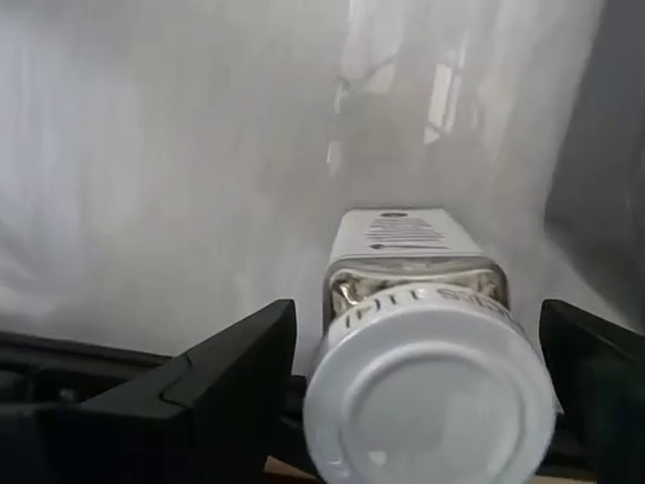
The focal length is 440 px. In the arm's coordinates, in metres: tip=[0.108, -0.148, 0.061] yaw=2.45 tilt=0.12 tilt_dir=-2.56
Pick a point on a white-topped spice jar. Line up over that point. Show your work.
White-topped spice jar: at (421, 391)
Spot straight below the gripper: (423, 321)
Offset right in the image ≈ -0.004 m
Offset up in the image ≈ 0.000 m
Image right, in the arm's axes = (cos(yaw), sin(yaw)) = (cos(2.45), sin(2.45)) = (-0.770, 0.638)
Image up, in the arm's axes = (-sin(yaw), cos(yaw)) = (-0.638, -0.770)
Move = offset right × image right + offset up × image up = -0.004 × (-0.770, 0.638) + 0.000 × (-0.638, -0.770) = (0.003, -0.003) m
Goal = tip + move = (0.108, -0.148) + (0.003, -0.003) = (0.111, -0.151) m
Distance to move = √(0.003² + (-0.003)²) = 0.004 m
Lined up to begin with (within 0.02 m)? 0.004 < 0.02, so yes
